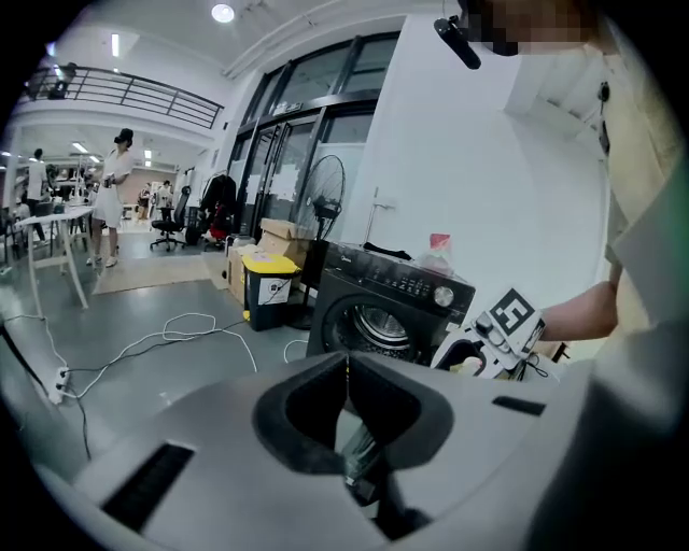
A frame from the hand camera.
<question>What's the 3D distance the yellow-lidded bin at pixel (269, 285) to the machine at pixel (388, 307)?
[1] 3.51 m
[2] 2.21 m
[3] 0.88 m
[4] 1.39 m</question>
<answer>[3] 0.88 m</answer>
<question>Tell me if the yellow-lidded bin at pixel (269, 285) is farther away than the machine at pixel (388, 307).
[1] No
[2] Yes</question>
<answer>[2] Yes</answer>
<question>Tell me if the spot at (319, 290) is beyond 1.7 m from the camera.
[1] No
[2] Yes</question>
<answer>[1] No</answer>
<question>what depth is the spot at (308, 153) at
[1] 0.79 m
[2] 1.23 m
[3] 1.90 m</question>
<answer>[3] 1.90 m</answer>
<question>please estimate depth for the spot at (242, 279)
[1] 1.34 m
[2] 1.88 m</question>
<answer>[1] 1.34 m</answer>
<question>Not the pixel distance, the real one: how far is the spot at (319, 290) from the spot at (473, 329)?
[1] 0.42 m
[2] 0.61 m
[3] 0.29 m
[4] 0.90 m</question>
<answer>[2] 0.61 m</answer>
